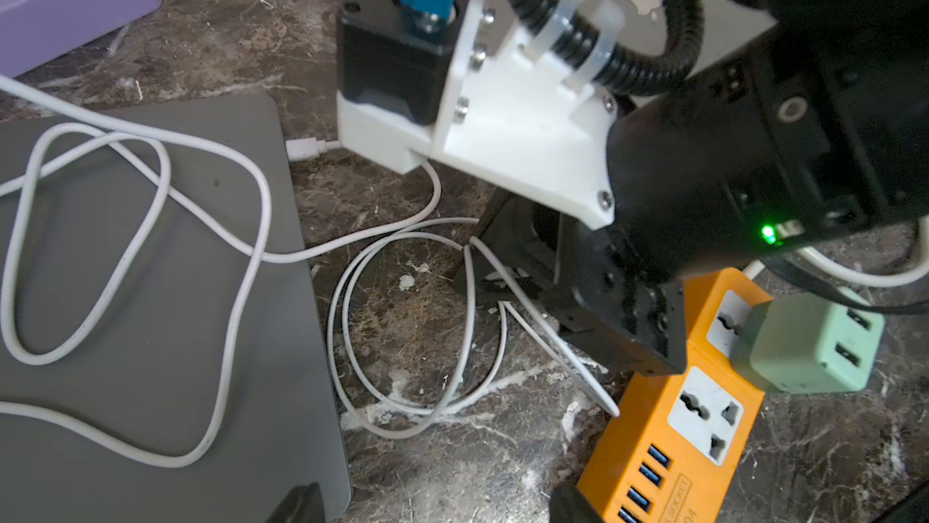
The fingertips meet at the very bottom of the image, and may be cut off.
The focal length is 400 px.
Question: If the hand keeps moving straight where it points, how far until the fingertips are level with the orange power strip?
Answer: 7.5 cm

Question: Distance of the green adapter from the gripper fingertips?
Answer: 18.7 cm

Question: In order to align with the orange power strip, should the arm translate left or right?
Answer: right

